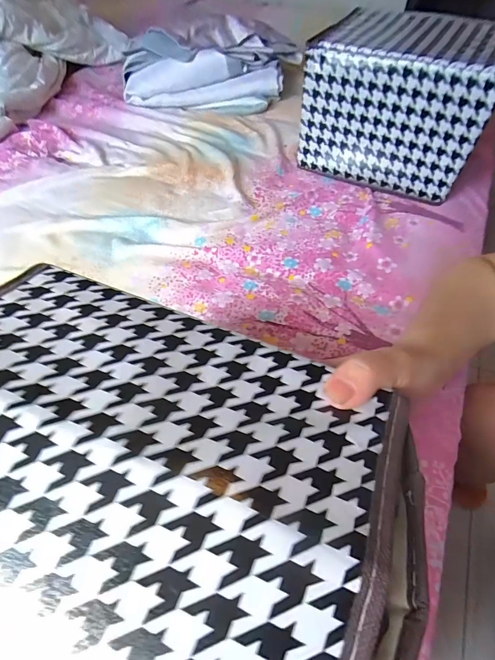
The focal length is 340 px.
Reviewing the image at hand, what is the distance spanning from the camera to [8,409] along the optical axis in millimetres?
150

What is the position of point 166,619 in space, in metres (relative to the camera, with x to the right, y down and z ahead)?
(-0.029, 0.102, 0.111)

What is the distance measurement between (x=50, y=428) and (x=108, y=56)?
1.21 metres

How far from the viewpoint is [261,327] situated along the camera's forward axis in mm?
402

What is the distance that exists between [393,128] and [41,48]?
89.8 cm

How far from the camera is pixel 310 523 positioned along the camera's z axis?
126 mm

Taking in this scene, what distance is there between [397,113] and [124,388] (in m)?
0.57

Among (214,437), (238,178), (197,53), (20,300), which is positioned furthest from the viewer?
(197,53)

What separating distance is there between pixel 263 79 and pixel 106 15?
5.259ft

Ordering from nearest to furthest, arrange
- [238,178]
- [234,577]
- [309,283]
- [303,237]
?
1. [234,577]
2. [309,283]
3. [303,237]
4. [238,178]

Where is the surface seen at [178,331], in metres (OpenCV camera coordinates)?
(-0.041, 0.002, 0.199)

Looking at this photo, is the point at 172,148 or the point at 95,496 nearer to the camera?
the point at 95,496

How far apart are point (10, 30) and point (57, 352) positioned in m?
1.03

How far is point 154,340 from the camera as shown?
19.0cm

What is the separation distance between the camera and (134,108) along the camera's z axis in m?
0.78

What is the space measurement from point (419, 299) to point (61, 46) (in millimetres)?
1081

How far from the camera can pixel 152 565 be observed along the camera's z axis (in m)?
0.12

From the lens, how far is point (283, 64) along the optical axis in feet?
2.92

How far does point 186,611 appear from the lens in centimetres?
11.2

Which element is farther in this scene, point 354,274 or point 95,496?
point 354,274

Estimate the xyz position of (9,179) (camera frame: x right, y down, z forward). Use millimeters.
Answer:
(-429, -267, 622)

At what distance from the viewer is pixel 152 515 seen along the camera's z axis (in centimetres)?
12.7

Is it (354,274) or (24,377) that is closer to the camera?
(24,377)
